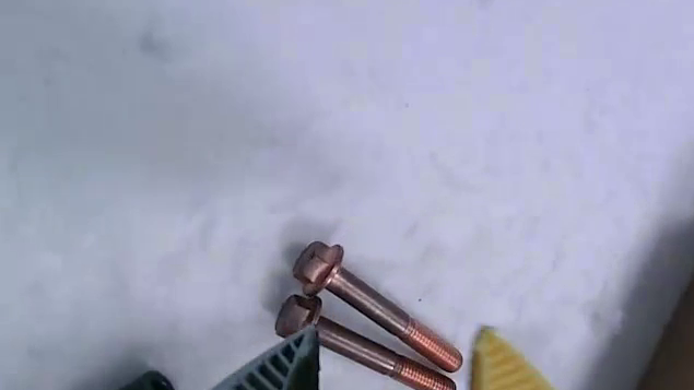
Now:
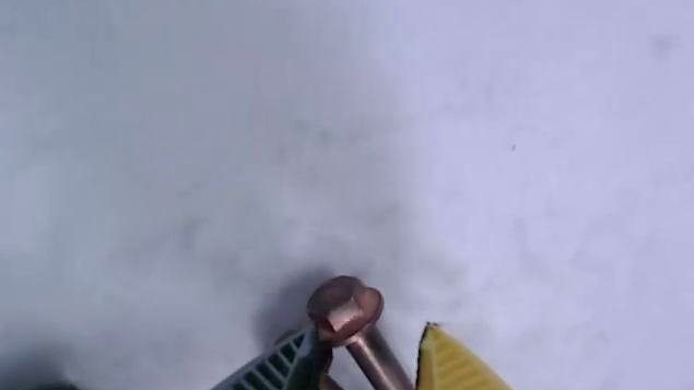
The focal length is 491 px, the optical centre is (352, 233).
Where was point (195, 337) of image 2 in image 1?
[230, 312]
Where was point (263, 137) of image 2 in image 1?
[230, 154]
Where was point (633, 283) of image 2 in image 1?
[540, 171]
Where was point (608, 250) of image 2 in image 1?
[509, 153]
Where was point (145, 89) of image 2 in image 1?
[141, 148]
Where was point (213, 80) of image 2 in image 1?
[183, 127]
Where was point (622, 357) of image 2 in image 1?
[557, 231]
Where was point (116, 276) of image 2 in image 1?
[162, 284]
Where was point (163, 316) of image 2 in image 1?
[203, 303]
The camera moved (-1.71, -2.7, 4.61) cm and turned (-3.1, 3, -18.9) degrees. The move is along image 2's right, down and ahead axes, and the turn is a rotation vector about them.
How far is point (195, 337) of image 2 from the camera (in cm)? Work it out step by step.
In image 1: (230, 312)
Lens distortion: small
With the camera's turn undone = (230, 312) rotated by (3.1, -3, 18.9) degrees = (188, 238)
Shift in y = 238 − 337 = -99 px
Pixels from centre = 238 − 233 = 5 px
Depth = (focal length × move down − pixels from centre × move ahead) ÷ shift = (491 × (-2.7) − 5 × 4.61) ÷ (-99) = (-1325.7 − 23.05) ÷ (-99) = -1348.75 ÷ (-99) = 13.6 cm
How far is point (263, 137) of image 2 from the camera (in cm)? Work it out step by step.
In image 1: (230, 154)
Lens distortion: small
With the camera's turn undone = (230, 154) rotated by (3.1, -3, 18.9) degrees = (239, 85)
Shift in y = 85 − 137 = -52 px
Pixels from centre = 85 − 233 = -148 px
Depth = (focal length × move down − pixels from centre × move ahead) ÷ shift = (491 × (-2.7) − (-148) × 4.61) ÷ (-52) = (-1325.7 − (-682.28)) ÷ (-52) = -643.42 ÷ (-52) = 12.4 cm
